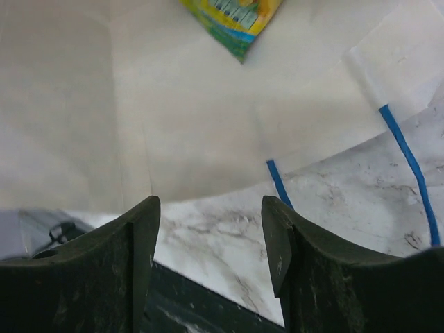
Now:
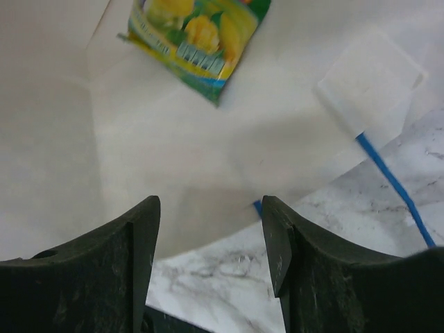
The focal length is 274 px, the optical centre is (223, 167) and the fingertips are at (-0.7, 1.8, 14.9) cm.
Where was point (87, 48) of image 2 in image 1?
out of view
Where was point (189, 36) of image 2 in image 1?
out of view
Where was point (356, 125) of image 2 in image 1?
[382, 96]
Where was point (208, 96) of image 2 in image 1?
[235, 50]
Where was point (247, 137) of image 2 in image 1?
[268, 97]
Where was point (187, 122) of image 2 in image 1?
[209, 75]
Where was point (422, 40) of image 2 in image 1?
out of view
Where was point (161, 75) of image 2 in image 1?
[187, 23]
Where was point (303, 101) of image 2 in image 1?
[331, 67]
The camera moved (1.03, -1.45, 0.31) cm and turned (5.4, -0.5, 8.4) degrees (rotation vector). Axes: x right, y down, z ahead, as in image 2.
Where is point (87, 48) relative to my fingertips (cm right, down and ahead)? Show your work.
Match in image 1: out of view, so can't triangulate
Estimated depth ≈ 29.7 cm
Right of the camera ≈ -15.0 cm
Down from the camera ≈ -13.1 cm
From the fingertips = (right, down, depth) - fingertips = (-15.0, -13.1, 29.7) - (-0.7, 1.8, 14.9) = (-14.3, -14.9, 14.8) cm
Would the fingertips close on that exact spot? no
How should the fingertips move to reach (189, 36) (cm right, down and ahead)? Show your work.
Match in image 1: out of view, so can't triangulate
Estimated depth ≈ 20.6 cm
Right of the camera = (x - centre x) · depth / focal length = (189 - 223) · 20.6 / 274 = -2.6 cm
Down from the camera = (y - centre y) · depth / focal length = (36 - 167) · 20.6 / 274 = -9.8 cm
From the fingertips = (right, down, depth) - fingertips = (-2.6, -9.8, 20.6) - (-0.7, 1.8, 14.9) = (-1.9, -11.6, 5.7) cm
Would the fingertips close on that exact spot? no
